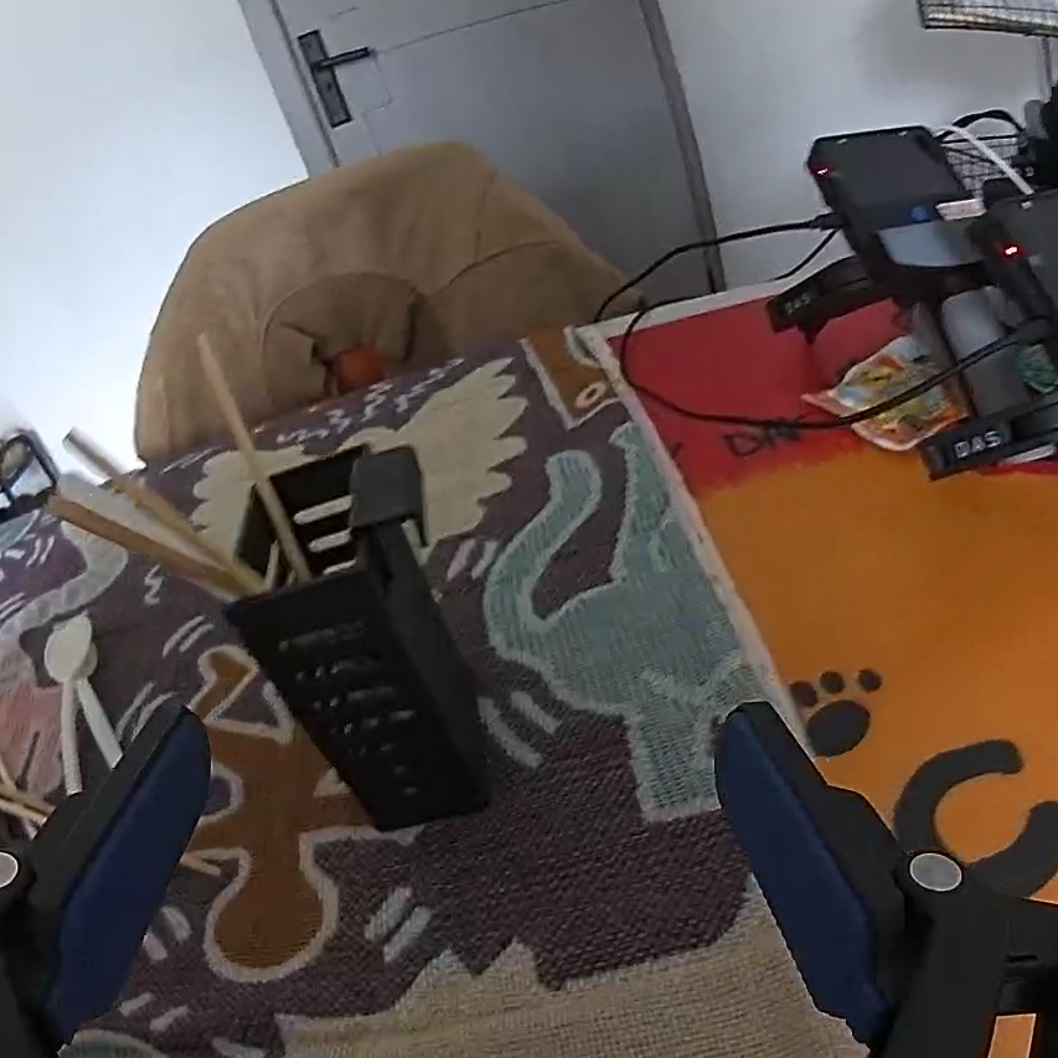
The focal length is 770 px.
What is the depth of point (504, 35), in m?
1.470
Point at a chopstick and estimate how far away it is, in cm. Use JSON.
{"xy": [287, 536], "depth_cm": 26.2}
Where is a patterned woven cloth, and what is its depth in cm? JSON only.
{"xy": [527, 1035], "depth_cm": 19.4}
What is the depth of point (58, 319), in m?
1.775
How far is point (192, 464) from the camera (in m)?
0.627
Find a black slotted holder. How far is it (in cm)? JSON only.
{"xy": [356, 648], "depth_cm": 22.5}
